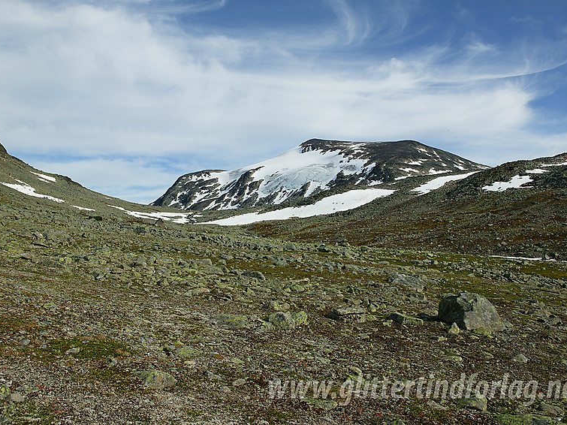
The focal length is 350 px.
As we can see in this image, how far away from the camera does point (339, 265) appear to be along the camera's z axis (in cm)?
3593

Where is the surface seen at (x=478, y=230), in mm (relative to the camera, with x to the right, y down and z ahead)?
(41893, 4011, 74861)

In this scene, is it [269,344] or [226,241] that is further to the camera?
[226,241]

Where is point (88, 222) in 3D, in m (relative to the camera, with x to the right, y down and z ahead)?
(-25.75, 1.38, 47.20)

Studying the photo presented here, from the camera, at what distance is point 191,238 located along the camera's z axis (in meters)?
45.6

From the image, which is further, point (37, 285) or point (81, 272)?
point (81, 272)

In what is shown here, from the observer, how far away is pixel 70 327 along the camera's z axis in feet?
40.9

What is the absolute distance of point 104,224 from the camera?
47.0 metres

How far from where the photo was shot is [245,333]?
14934 mm

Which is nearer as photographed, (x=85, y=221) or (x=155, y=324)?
(x=155, y=324)

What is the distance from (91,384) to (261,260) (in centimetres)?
2572

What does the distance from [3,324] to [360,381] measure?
38.7 feet

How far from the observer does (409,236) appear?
259ft

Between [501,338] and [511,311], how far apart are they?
746 centimetres

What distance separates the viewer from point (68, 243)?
30.2m

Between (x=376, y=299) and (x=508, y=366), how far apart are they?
10.1 meters

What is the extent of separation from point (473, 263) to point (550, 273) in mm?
8570

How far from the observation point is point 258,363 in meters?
12.2

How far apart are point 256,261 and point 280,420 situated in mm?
25283

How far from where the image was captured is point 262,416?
8.96 m

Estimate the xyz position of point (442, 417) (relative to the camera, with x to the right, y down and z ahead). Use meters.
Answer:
(4.46, 5.74, 9.79)

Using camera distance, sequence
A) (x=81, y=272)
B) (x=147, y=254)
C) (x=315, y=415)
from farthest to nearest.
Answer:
(x=147, y=254), (x=81, y=272), (x=315, y=415)

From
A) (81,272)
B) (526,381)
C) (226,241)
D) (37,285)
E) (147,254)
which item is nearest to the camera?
(526,381)
